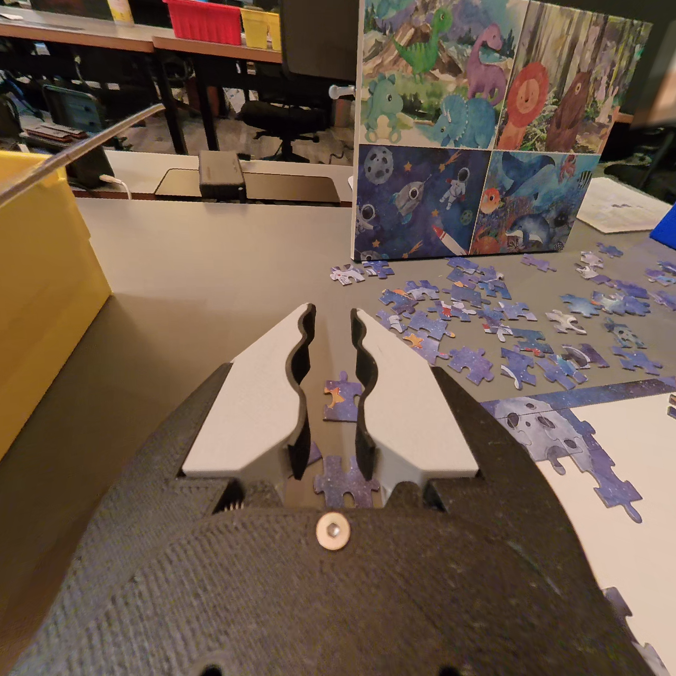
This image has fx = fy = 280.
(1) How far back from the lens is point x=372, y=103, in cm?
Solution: 25.2
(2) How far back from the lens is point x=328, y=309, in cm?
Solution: 26.4
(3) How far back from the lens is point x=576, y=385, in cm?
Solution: 23.4
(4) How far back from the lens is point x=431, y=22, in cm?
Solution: 23.7
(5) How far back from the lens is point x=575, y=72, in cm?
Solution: 28.5
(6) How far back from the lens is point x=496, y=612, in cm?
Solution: 4.1
